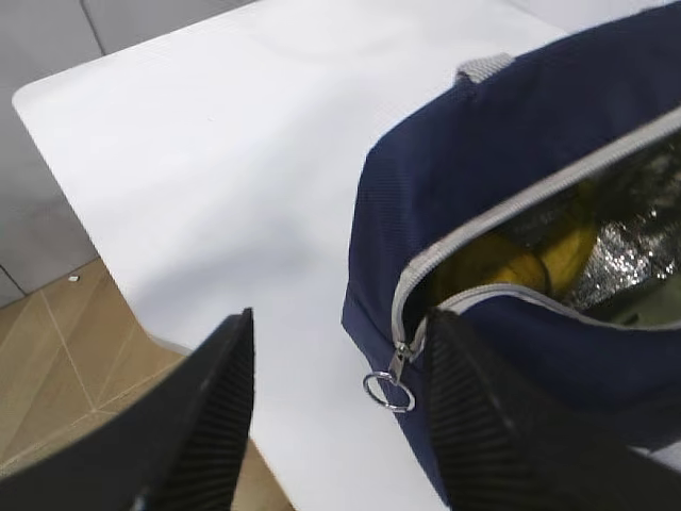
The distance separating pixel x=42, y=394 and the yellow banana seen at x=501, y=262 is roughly one thousand one hundred eighty-five millimetres.
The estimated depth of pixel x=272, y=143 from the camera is five hundred fifty millimetres.
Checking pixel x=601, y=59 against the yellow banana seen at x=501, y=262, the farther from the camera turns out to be the yellow banana seen at x=501, y=262.
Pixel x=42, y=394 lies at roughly one thousand one hundred fifty-six millimetres from the camera.
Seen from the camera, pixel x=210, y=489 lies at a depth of eighty-four millimetres.
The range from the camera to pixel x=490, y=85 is two hundred thirty-five millimetres.
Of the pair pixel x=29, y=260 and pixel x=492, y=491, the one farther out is pixel x=29, y=260.
